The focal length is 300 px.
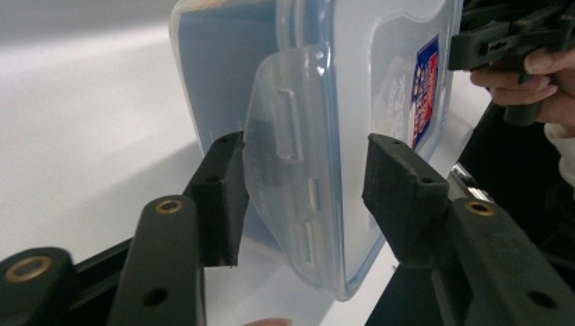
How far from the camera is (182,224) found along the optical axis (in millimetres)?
68

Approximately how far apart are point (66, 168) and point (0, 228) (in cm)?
3.3

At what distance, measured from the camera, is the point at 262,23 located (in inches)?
3.78

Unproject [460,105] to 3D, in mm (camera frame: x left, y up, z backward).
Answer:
(-231, 76, -403)

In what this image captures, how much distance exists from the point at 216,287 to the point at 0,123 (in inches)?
4.73

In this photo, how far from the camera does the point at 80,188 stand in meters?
0.136

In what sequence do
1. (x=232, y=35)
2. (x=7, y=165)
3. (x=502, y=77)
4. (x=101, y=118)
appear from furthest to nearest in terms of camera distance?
1. (x=502, y=77)
2. (x=101, y=118)
3. (x=7, y=165)
4. (x=232, y=35)

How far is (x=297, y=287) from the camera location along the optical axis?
166 millimetres

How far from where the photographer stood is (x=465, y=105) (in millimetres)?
410

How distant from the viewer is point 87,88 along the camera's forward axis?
0.160m

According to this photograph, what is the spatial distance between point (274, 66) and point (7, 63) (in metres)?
0.141

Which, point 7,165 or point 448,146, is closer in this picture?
point 7,165

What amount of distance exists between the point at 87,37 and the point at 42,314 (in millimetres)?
177

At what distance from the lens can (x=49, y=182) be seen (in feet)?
0.429

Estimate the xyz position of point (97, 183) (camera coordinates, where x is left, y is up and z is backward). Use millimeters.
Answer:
(88, -10, -140)

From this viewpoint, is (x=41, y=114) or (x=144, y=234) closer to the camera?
(x=144, y=234)

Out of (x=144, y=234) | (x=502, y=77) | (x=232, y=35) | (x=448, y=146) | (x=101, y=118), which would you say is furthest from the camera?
(x=448, y=146)

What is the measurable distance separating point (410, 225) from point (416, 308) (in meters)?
0.148

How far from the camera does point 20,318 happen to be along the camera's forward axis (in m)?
0.046

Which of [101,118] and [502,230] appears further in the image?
[101,118]

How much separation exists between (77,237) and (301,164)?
100 millimetres

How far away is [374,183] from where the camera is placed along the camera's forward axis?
0.353 feet

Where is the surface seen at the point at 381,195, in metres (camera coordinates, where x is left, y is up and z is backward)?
(-0.031, -0.011, -0.100)
